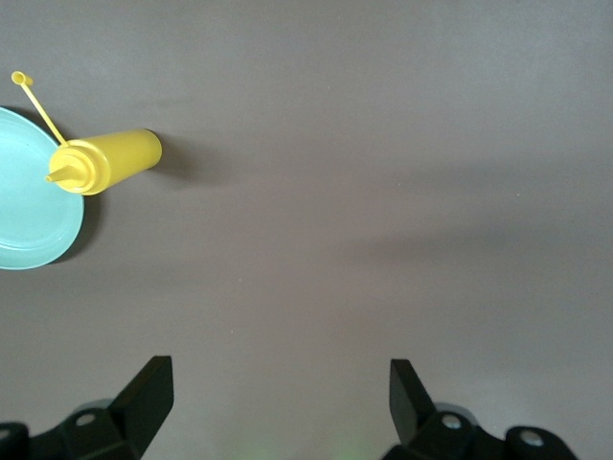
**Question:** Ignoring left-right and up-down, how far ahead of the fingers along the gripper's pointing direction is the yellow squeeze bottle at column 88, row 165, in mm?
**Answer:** Close to 156 millimetres.

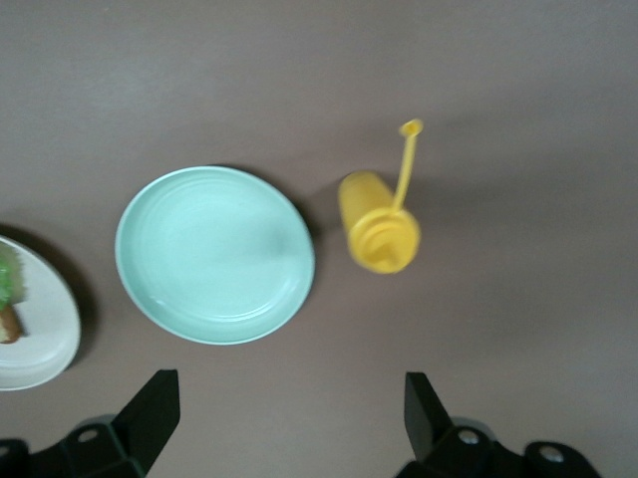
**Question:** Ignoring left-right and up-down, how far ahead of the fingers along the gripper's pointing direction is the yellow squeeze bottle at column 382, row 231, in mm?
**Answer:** Close to 99 millimetres.

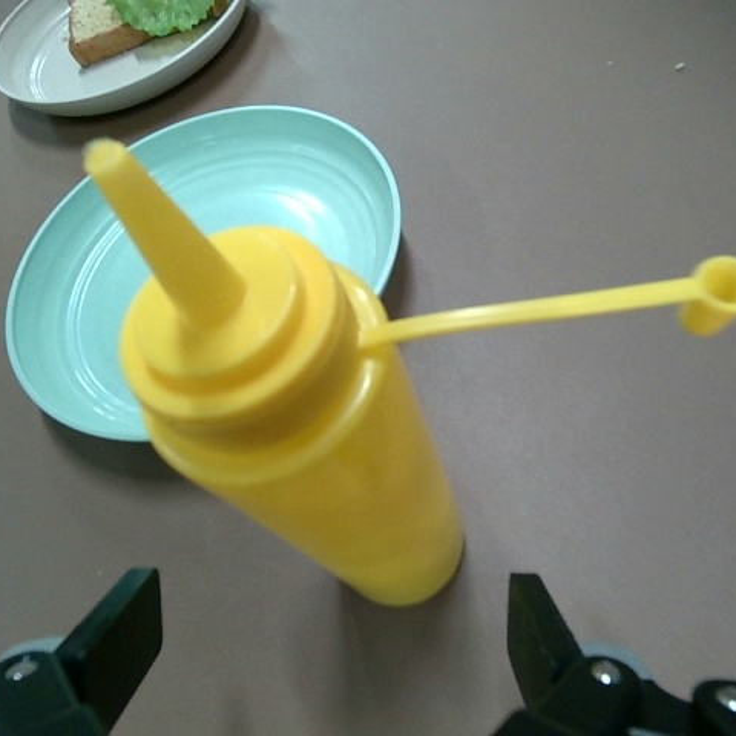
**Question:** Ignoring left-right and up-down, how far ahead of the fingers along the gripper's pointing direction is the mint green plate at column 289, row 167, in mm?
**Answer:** Close to 178 millimetres.

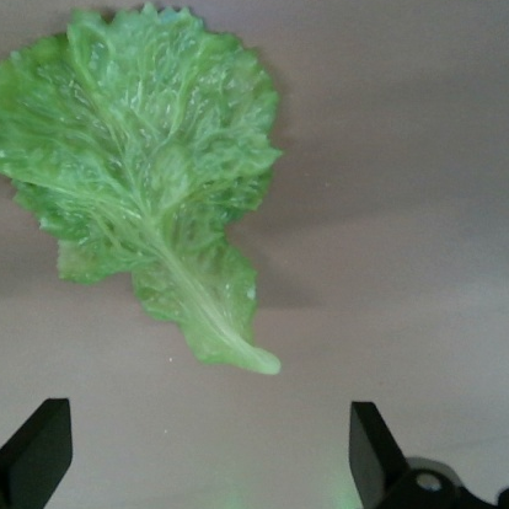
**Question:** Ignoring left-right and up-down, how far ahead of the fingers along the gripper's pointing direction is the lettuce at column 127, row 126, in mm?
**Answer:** Close to 26 millimetres.

